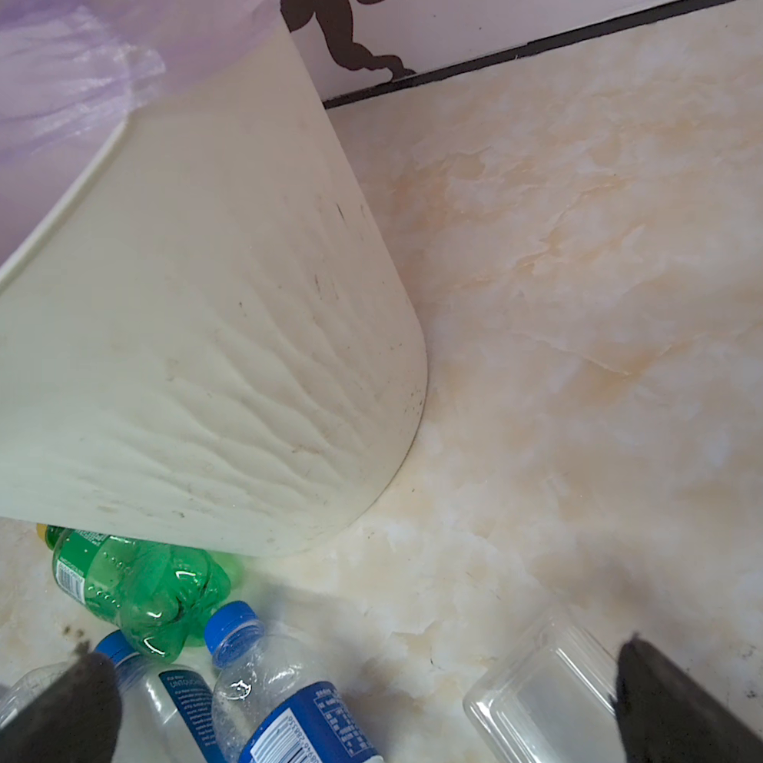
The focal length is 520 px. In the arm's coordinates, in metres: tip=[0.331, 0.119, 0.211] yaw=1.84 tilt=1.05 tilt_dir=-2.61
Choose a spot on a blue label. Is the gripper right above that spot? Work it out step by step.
Blue label: pixel (306, 744)
Where the gripper would land: (524, 688)
Offset right in the image ≈ -0.092 m
Offset up in the image ≈ -0.020 m
Image right, in the arm's axes = (cos(yaw), sin(yaw)) = (cos(1.84), sin(1.84)) = (-0.266, 0.964)
Image up, in the arm's axes = (-sin(yaw), cos(yaw)) = (-0.964, -0.266)
Move = offset right × image right + offset up × image up = -0.092 × (-0.266, 0.964) + (-0.020) × (-0.964, -0.266) = (0.044, -0.083) m
Goal = tip + move = (0.331, 0.119) + (0.044, -0.083) = (0.375, 0.036) m
Distance to move = √(0.044² + (-0.083)²) = 0.094 m
Lined up (within 0.02 m)? 0.094 ≥ 0.02, so no
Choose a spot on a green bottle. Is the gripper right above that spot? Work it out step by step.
Green bottle: pixel (153, 588)
Where the gripper would land: (524, 688)
Offset right in the image ≈ -0.194 m
Offset up in the image ≈ 0.048 m
Image right, in the arm's axes = (cos(yaw), sin(yaw)) = (cos(1.84), sin(1.84)) = (-0.266, 0.964)
Image up, in the arm's axes = (-sin(yaw), cos(yaw)) = (-0.964, -0.266)
Move = offset right × image right + offset up × image up = -0.194 × (-0.266, 0.964) + 0.048 × (-0.964, -0.266) = (0.005, -0.200) m
Goal = tip + move = (0.331, 0.119) + (0.005, -0.200) = (0.336, -0.081) m
Distance to move = √(0.005² + (-0.200)²) = 0.200 m
Lined up (within 0.02 m)? 0.200 ≥ 0.02, so no
